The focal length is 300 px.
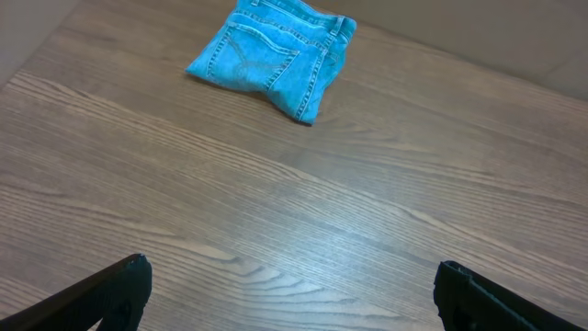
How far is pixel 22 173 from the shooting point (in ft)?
1.435

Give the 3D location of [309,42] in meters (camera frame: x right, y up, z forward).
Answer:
(0.025, 0.215, 0.519)

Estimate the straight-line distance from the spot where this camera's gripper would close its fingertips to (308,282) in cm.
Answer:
36.2

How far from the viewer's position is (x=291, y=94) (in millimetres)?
488

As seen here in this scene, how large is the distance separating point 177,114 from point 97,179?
0.158 m

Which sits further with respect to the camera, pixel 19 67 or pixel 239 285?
pixel 19 67

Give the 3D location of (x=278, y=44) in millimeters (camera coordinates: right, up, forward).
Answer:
(-28, 213, 522)

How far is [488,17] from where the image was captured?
0.550m

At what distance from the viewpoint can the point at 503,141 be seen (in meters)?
0.572

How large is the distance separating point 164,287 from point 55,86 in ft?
1.262

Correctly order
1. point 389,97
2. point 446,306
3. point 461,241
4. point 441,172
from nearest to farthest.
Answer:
point 446,306 → point 461,241 → point 441,172 → point 389,97

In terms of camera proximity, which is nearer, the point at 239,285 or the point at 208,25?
the point at 239,285

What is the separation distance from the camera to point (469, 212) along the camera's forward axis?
0.506 metres

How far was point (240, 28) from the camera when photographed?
522mm

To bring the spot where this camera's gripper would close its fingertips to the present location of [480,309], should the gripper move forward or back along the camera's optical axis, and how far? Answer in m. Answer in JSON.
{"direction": "back", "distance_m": 0.022}

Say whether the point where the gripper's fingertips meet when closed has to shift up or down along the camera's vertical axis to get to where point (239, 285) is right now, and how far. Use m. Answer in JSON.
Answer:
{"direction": "down", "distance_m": 0.133}

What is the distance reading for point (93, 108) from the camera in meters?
0.490

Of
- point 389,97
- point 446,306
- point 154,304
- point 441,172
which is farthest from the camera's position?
point 389,97

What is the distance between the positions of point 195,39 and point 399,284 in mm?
559

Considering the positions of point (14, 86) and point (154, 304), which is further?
point (14, 86)

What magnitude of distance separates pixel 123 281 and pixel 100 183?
17.31 inches

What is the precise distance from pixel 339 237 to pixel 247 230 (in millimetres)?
141

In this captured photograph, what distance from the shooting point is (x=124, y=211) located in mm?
435

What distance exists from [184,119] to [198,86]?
6.9cm

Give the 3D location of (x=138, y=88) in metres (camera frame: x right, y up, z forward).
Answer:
(-0.272, 0.134, 0.514)

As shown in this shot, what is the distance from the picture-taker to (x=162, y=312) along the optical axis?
0.394m

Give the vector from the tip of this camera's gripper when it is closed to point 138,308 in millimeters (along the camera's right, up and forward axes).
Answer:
(-46, -9, -6)
